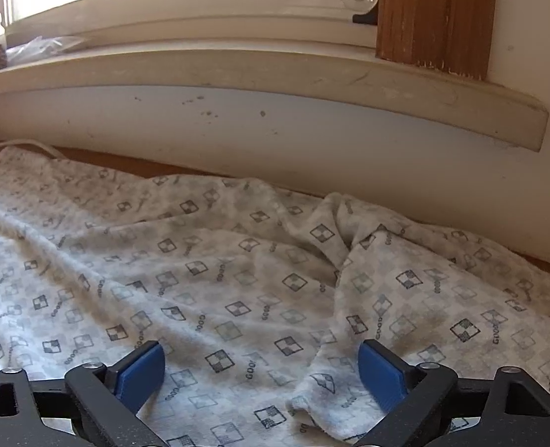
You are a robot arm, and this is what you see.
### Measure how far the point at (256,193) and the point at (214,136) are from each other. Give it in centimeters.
10.1 centimeters

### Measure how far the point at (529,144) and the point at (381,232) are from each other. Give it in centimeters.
11.0 centimeters

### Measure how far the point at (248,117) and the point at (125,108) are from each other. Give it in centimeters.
13.9 centimeters

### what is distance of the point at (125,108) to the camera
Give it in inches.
13.4 inches

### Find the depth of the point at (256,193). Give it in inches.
9.6 inches

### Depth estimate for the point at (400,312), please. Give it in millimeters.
158 millimeters

